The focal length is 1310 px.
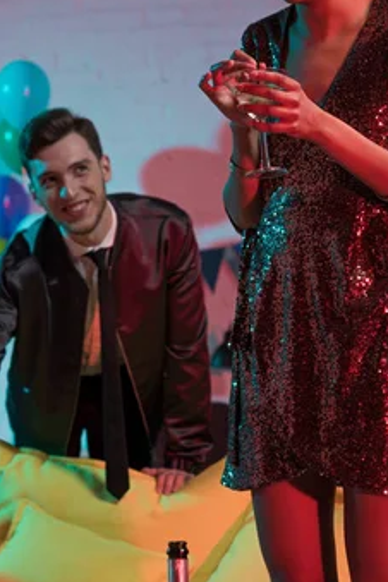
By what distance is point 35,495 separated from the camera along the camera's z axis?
135 inches

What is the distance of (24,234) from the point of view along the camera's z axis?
13.0 ft

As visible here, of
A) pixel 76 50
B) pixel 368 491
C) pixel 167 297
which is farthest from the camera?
pixel 76 50

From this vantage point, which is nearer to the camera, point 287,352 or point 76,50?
point 287,352

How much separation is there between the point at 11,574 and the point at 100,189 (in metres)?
1.23

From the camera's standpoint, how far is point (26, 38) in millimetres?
4628

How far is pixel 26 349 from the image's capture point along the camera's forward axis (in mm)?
3883

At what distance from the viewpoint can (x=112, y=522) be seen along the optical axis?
334cm

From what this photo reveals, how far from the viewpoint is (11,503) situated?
3.42 meters

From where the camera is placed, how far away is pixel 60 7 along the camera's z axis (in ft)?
15.2

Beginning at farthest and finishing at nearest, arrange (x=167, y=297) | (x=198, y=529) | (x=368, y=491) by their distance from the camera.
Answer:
(x=167, y=297), (x=198, y=529), (x=368, y=491)

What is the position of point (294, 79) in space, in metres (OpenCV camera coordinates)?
(0.15, -0.31, 1.93)

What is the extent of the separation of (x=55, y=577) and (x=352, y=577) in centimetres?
140

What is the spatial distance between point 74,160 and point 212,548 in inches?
49.6

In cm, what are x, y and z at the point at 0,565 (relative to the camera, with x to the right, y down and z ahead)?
(-48, 68, 324)

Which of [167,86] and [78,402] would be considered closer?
[78,402]

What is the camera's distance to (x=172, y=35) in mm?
4595

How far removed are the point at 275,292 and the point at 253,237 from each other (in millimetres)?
115

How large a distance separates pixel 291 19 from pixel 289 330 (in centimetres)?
52

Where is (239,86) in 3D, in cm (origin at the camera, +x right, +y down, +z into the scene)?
(6, -28, 183)

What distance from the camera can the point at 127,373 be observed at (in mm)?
3843

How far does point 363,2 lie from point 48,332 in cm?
205

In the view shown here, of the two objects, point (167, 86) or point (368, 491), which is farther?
point (167, 86)
